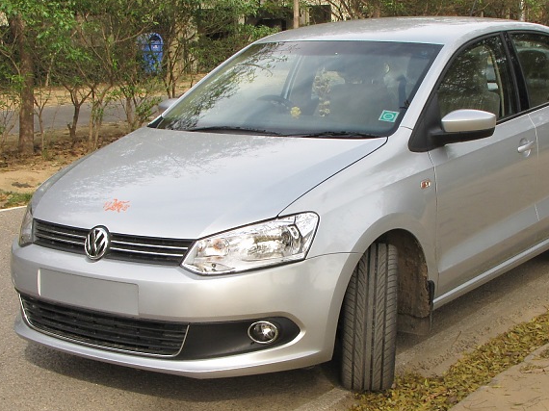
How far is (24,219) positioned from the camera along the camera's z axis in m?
4.82

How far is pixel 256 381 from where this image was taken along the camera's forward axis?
475 cm

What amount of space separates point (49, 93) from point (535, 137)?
8.14 metres

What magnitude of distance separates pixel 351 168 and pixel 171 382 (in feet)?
4.61

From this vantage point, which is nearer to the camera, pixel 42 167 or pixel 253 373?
pixel 253 373

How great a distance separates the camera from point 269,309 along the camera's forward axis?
4.02 m

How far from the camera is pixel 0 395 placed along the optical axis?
4643 mm

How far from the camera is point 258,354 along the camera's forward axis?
13.5 ft

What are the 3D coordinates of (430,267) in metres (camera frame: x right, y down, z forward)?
(0.78, 0.31, 4.77)

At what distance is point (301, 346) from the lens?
13.6 ft

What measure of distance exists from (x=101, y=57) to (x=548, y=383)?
8.89 m

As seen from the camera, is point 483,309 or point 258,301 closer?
point 258,301

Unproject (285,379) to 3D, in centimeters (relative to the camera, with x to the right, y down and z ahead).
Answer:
(6, 88, 478)

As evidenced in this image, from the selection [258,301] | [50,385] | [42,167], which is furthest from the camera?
[42,167]

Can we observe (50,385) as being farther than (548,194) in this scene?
No

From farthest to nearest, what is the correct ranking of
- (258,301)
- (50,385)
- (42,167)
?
(42,167), (50,385), (258,301)

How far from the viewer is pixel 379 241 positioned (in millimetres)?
4514

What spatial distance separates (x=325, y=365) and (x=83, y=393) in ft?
4.01

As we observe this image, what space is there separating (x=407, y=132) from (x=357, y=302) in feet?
3.26

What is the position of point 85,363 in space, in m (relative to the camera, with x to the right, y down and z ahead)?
(-0.99, 0.82, 4.99)

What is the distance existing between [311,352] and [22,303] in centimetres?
147

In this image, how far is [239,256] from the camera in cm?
401

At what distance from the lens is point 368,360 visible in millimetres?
4340
